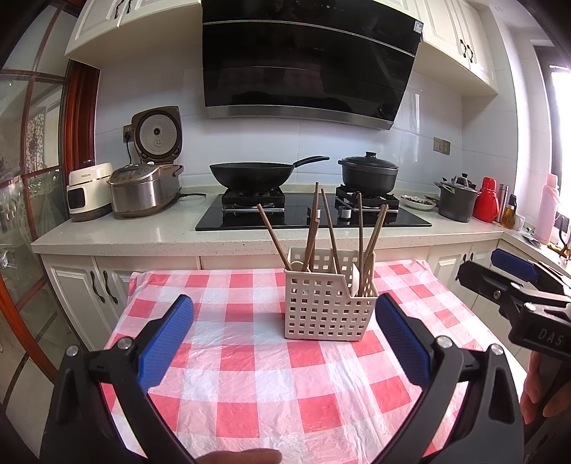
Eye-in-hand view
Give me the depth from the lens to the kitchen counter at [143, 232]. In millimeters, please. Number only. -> 558
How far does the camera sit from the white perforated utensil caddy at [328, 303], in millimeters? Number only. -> 319
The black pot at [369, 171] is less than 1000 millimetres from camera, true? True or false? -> True
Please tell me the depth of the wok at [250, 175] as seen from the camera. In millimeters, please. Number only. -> 675
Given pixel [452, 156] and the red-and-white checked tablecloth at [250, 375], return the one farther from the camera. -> pixel [452, 156]
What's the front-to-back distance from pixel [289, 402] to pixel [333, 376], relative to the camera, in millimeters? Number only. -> 42
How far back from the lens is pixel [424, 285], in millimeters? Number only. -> 502
